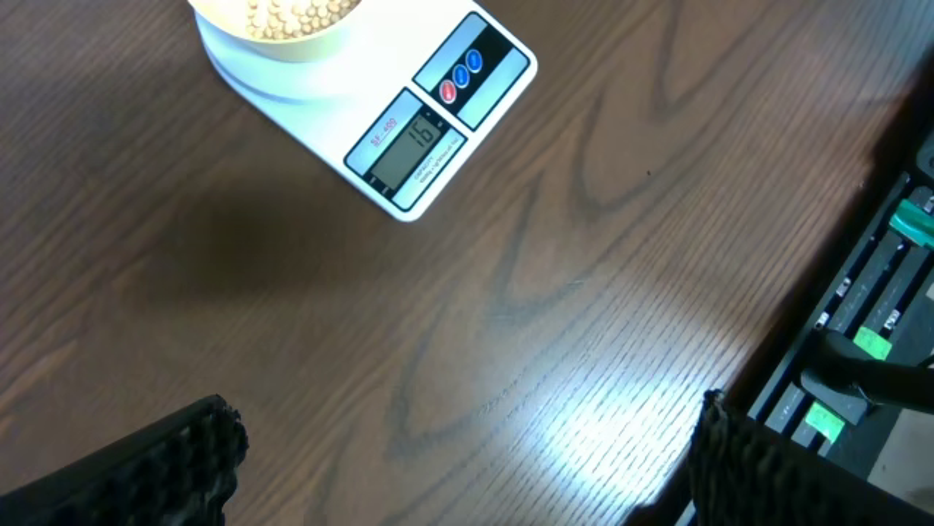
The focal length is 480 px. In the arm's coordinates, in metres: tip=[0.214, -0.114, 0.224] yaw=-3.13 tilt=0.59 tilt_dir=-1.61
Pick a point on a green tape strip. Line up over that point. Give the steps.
Green tape strip: pixel (822, 418)
Going straight down, the gripper lands at: (457, 357)
Gap right in the image ≈ 0.250 m
Gap up in the image ≈ -0.040 m
Image right, in the arm's axes = (cos(yaw), sin(yaw)) = (cos(-3.13), sin(-3.13)) = (-1.000, -0.012)
Image up, in the arm's axes = (-sin(yaw), cos(yaw)) = (0.012, -1.000)
Move = gap right · image right + gap up · image up = 0.250 · (-1.000, -0.012) + (-0.040) · (0.012, -1.000) = (-0.250, 0.037) m
Goal = tip + move = (0.214, -0.114) + (-0.250, 0.037) = (-0.036, -0.077) m
Distance to move = √((-0.250)² + 0.037²) = 0.253 m
Lined up to begin with (within 0.02 m)? 0.253 ≥ 0.02, so no
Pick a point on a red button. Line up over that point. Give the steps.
Red button: pixel (448, 89)
Going straight down, the gripper lands at: (457, 357)
Gap right in the image ≈ -0.008 m
Gap up in the image ≈ 0.182 m
Image right, in the arm's axes = (cos(yaw), sin(yaw)) = (cos(-3.13), sin(-3.13)) = (-1.000, -0.012)
Image up, in the arm's axes = (-sin(yaw), cos(yaw)) = (0.012, -1.000)
Move = gap right · image right + gap up · image up = -0.008 · (-1.000, -0.012) + 0.182 · (0.012, -1.000) = (0.010, -0.182) m
Goal = tip + move = (0.214, -0.114) + (0.010, -0.182) = (0.224, -0.296) m
Distance to move = √(0.010² + (-0.182)²) = 0.182 m
Lined up to begin with (within 0.02 m)? 0.182 ≥ 0.02, so no
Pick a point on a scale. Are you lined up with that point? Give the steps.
Scale: pixel (394, 104)
Going straight down, the gripper lands at: (457, 357)
Gap right in the image ≈ -0.044 m
Gap up in the image ≈ 0.170 m
Image right, in the arm's axes = (cos(yaw), sin(yaw)) = (cos(-3.13), sin(-3.13)) = (-1.000, -0.012)
Image up, in the arm's axes = (-sin(yaw), cos(yaw)) = (0.012, -1.000)
Move = gap right · image right + gap up · image up = -0.044 · (-1.000, -0.012) + 0.170 · (0.012, -1.000) = (0.046, -0.169) m
Goal = tip + move = (0.214, -0.114) + (0.046, -0.169) = (0.260, -0.283) m
Distance to move = √(0.046² + (-0.169)²) = 0.175 m
Lined up (within 0.02 m)? 0.175 ≥ 0.02, so no
